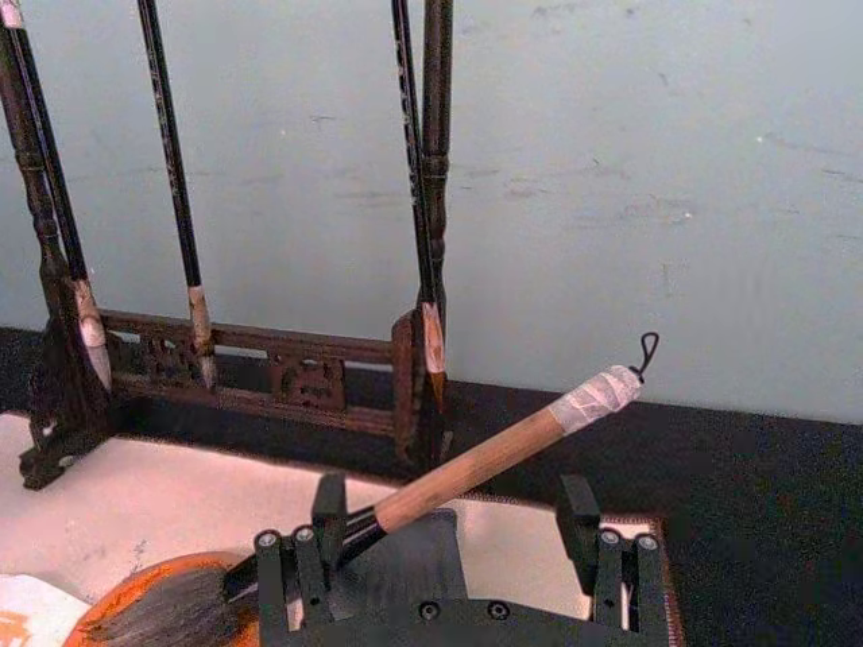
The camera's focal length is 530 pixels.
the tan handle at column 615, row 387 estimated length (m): 0.115
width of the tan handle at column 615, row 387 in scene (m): 0.013
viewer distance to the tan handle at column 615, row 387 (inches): 7.7
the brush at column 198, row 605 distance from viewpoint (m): 0.221
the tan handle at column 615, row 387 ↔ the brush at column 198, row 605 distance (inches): 7.6
